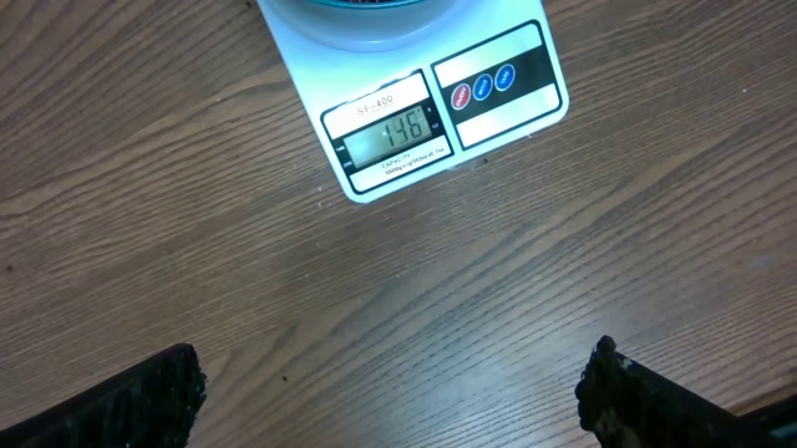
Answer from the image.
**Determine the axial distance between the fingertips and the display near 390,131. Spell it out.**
Eighteen centimetres

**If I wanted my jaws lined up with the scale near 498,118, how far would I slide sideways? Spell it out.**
Six centimetres to the right

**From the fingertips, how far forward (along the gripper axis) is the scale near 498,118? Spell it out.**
Nineteen centimetres

